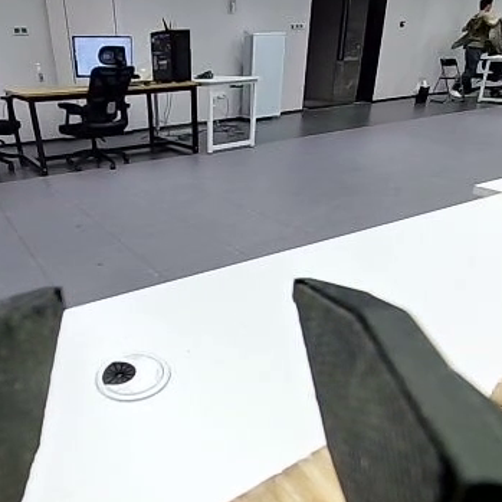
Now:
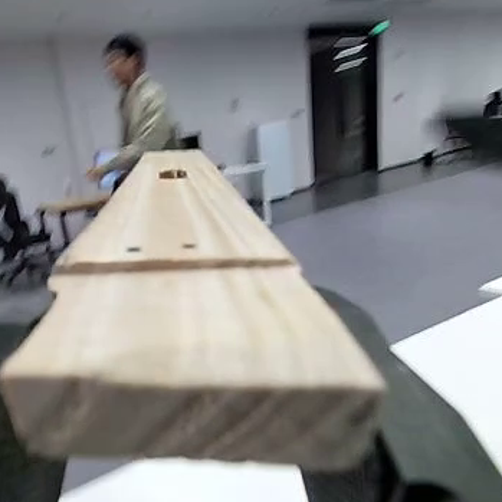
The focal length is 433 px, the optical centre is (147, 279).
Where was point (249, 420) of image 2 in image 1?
moved
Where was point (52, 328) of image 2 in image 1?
moved
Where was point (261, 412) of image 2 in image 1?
moved
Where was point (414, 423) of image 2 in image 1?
on the gripper
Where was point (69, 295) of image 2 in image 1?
moved
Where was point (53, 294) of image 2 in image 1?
moved
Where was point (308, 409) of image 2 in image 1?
moved
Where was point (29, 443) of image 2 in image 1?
on the gripper
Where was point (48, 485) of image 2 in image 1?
on the gripper
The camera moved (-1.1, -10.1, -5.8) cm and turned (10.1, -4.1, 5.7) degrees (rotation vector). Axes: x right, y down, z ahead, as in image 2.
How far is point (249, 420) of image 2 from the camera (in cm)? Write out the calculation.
In image 1: it moved, so can't triangulate
Depth by eye: about 5.7 cm
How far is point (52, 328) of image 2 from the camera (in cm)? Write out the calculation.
In image 1: it moved, so can't triangulate
Depth by eye: about 7.0 cm
